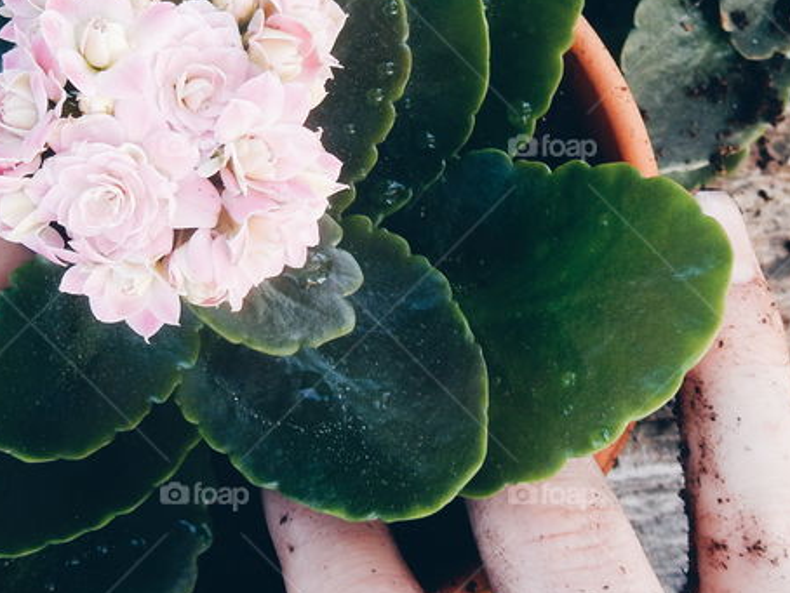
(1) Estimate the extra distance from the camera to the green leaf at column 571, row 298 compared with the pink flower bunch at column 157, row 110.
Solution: about 38mm
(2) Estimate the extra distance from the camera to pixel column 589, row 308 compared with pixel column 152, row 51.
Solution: about 35mm
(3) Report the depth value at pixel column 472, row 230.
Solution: about 261mm
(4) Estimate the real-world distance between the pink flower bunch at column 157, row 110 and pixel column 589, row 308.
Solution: about 81mm
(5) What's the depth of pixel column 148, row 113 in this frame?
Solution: about 210mm
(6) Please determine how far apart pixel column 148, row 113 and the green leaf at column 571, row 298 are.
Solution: about 81mm
